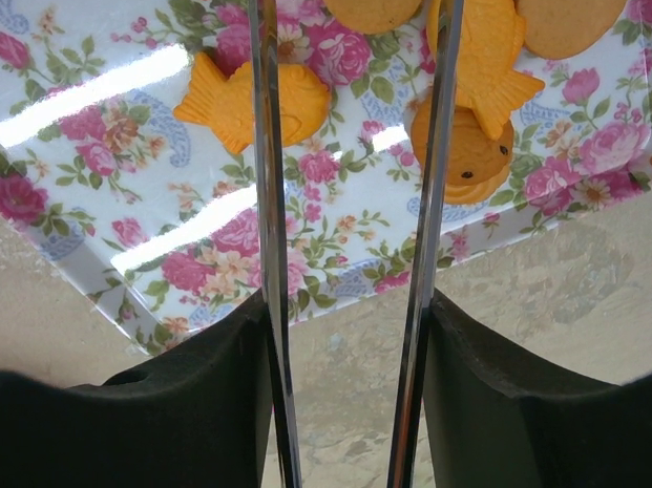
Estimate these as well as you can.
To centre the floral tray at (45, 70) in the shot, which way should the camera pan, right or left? left
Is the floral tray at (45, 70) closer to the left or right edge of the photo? left
